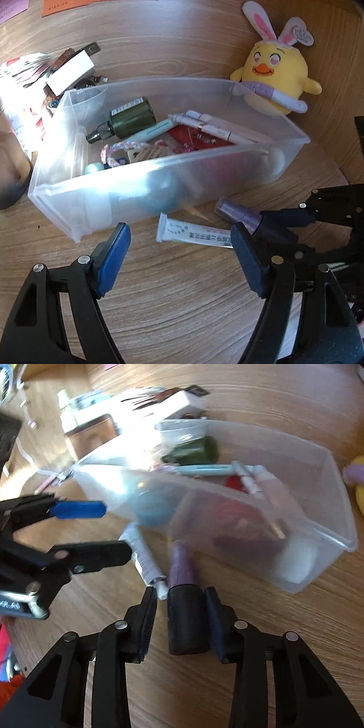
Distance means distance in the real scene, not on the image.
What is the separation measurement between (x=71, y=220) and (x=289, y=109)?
368 millimetres

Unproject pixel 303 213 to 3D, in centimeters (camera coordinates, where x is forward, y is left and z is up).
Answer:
(12.7, -11.2, -2.9)

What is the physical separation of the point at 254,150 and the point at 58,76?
266mm

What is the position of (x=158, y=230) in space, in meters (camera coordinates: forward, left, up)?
(0.144, 0.020, -0.042)

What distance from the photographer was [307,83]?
22.3 cm

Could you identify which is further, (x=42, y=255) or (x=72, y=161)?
(x=72, y=161)

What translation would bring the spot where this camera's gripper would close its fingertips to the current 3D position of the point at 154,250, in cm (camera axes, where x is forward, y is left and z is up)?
(0.7, 2.3, -2.4)

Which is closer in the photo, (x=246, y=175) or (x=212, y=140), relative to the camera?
(x=246, y=175)

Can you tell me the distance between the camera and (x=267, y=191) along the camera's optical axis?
0.194 metres

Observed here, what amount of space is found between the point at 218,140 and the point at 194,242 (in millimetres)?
128

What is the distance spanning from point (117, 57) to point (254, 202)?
1.066ft

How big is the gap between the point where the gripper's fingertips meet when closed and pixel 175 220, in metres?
0.021

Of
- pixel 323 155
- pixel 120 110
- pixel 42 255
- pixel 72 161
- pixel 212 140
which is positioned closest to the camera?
pixel 42 255

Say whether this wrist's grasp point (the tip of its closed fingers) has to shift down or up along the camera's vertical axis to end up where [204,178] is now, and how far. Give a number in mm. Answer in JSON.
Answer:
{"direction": "up", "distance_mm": 37}

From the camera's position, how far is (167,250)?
0.139m

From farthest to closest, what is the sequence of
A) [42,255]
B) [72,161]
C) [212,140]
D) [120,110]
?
[212,140], [120,110], [72,161], [42,255]

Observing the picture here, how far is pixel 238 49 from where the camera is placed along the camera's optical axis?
0.982 feet

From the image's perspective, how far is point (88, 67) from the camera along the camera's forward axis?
179 millimetres

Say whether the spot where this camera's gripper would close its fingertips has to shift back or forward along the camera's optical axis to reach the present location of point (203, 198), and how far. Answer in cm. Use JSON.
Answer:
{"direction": "forward", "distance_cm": 3.4}

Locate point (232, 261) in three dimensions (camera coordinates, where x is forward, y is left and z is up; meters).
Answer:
(0.138, -0.045, -0.070)

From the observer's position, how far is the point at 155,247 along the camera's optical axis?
0.140 meters

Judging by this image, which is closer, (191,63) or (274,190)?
(274,190)

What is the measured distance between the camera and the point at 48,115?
194 mm

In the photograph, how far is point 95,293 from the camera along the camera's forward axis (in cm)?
5.6

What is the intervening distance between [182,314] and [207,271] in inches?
1.71

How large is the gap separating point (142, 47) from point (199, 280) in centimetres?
36.1

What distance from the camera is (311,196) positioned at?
139 mm
